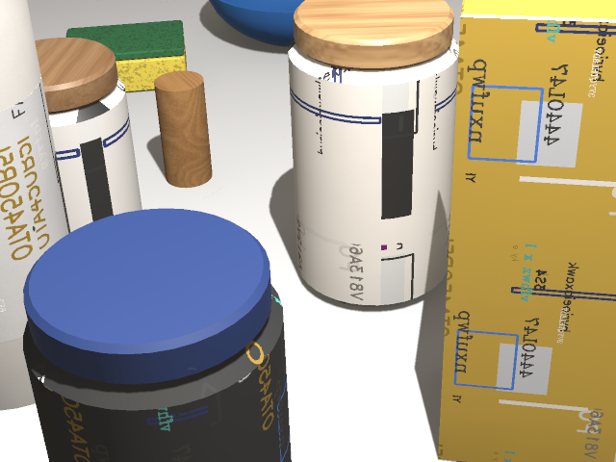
The distance of the cylinder at [184, 128] from the jar at [372, 146] is about 18.2 centimeters.
The z-distance from the camera to the point at [562, 270] is 39.2 centimeters.
Seen from the camera, the jar at [372, 146] lies at a depth of 49.0 centimeters.
The camera is separated from the cylinder at [184, 128] by 63.7 centimeters.
Ranking the point at [123, 374] and the point at [72, 67] by depth, the farther comes out as the point at [72, 67].
